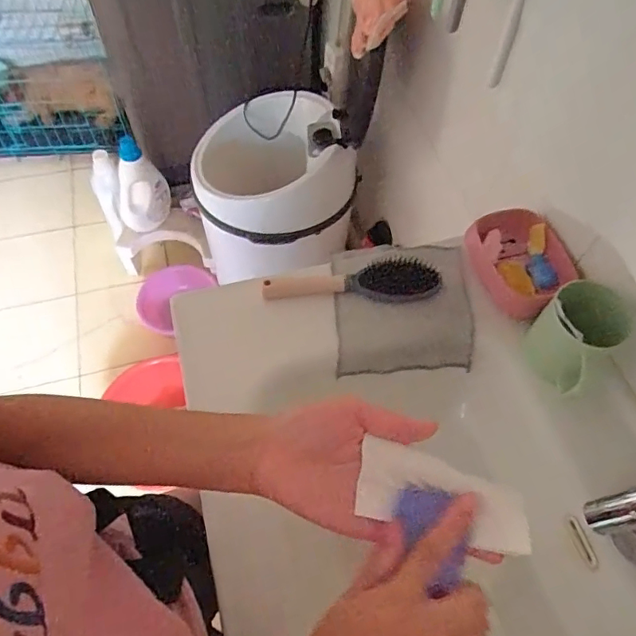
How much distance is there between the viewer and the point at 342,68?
1144mm

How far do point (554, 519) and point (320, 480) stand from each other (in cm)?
35.3

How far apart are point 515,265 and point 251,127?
0.809m

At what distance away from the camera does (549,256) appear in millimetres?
637

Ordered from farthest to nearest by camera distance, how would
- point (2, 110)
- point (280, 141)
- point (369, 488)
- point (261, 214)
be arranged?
point (2, 110), point (280, 141), point (261, 214), point (369, 488)

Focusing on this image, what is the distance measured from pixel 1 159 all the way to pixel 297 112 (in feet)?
4.097

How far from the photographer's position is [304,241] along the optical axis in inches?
43.75

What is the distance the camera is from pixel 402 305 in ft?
2.080

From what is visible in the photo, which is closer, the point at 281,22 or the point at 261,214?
the point at 261,214

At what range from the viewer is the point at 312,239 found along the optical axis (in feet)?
3.661

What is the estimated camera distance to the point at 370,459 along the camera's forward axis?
31.9 cm

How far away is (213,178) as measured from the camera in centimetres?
131.5

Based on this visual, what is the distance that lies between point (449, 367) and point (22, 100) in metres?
1.837

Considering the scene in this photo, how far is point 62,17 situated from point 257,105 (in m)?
1.068

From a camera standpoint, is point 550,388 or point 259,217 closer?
point 550,388

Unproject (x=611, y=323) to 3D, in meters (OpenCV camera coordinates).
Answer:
(0.306, 0.006, 0.513)

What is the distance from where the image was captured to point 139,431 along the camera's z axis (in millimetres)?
339

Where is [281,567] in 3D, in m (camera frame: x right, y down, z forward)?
(-0.039, 0.272, 0.536)

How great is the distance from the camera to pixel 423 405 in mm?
624

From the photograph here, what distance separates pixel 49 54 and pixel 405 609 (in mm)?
2251

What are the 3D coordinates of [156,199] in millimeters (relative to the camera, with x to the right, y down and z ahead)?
(-486, -356, 1481)

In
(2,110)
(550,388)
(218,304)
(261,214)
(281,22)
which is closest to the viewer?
(550,388)

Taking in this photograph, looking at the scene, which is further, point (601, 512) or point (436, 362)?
point (436, 362)
